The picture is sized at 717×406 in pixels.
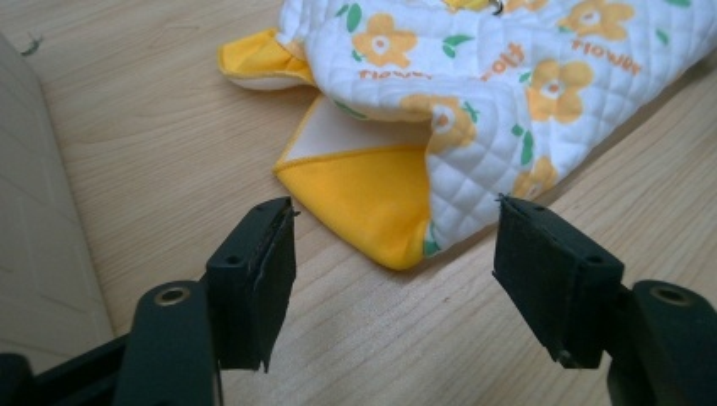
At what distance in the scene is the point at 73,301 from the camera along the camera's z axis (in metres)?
0.12

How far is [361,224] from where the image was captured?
14.9 cm

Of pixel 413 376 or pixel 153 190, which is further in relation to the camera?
pixel 153 190

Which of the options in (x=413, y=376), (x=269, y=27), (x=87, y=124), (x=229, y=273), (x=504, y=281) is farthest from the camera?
(x=269, y=27)

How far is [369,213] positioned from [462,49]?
85mm

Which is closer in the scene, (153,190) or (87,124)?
(153,190)

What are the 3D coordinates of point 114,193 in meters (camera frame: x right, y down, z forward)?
(-0.115, -0.005, 0.171)

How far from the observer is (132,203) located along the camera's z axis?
0.17 meters

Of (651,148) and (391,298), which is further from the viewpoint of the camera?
(651,148)

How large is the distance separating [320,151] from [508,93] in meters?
0.08

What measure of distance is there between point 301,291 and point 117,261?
0.08 m

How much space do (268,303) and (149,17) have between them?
0.804ft

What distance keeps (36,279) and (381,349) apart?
110 mm

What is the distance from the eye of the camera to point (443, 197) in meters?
0.13

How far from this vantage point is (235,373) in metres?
0.13

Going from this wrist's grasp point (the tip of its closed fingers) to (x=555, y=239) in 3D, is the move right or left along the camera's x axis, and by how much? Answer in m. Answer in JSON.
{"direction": "right", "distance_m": 0.031}

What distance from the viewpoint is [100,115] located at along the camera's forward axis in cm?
19.7

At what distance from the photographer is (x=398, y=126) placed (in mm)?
169

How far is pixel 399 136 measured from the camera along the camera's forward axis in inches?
6.59

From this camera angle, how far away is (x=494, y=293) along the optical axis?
14.1 cm

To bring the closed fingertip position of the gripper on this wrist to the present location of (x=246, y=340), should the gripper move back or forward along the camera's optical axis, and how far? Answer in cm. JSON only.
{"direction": "back", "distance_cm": 4.2}

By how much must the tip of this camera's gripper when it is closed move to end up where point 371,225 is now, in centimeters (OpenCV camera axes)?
(-0.5, 0.2, 3.4)

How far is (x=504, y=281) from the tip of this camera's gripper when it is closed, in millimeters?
36

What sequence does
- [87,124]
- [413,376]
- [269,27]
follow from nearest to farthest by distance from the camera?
[413,376], [87,124], [269,27]

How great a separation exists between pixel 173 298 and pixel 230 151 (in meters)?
0.12

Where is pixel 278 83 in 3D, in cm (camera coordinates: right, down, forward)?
(-4.2, -6.2, 18.9)

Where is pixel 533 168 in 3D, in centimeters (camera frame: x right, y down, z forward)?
(6.5, -1.3, 13.7)
